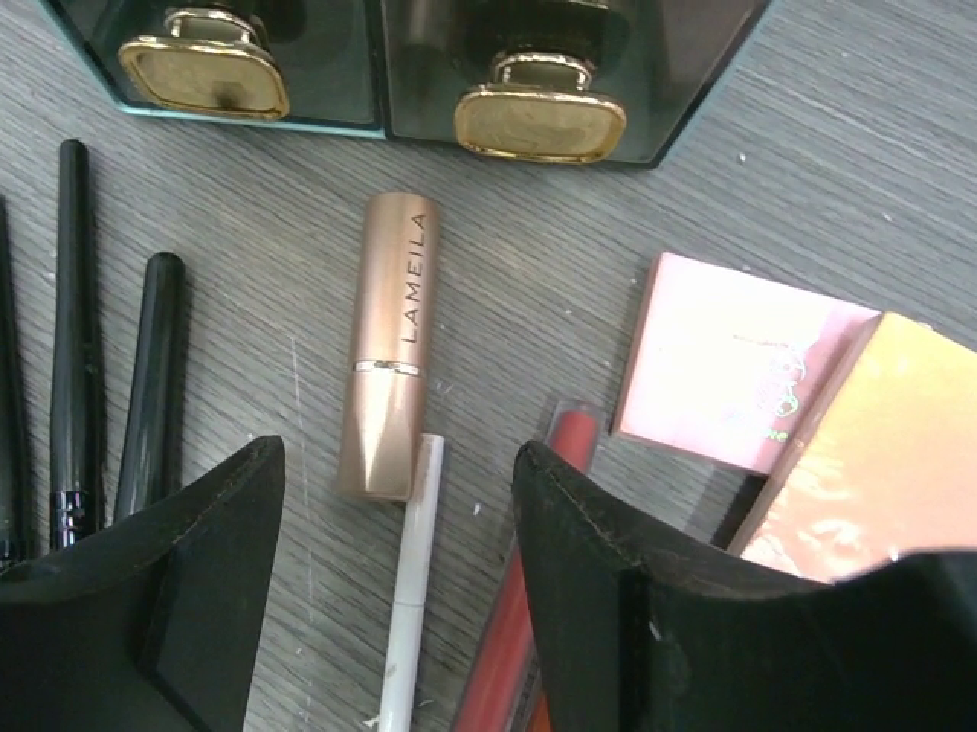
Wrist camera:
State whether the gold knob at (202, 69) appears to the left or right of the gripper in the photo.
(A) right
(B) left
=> B
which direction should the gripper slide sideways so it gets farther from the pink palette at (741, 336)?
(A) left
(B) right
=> A
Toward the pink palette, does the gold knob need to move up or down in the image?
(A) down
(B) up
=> A
